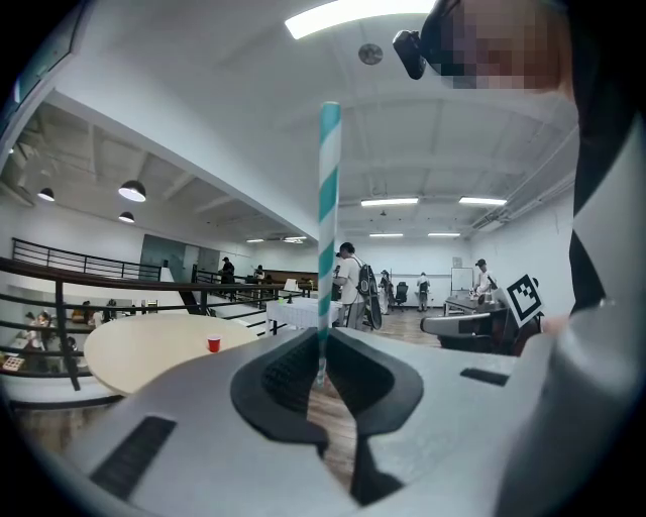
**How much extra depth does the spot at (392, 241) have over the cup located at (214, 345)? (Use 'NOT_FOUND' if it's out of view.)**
5.53 metres

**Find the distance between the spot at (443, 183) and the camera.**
3.08 metres

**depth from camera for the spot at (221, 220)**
6.43 metres

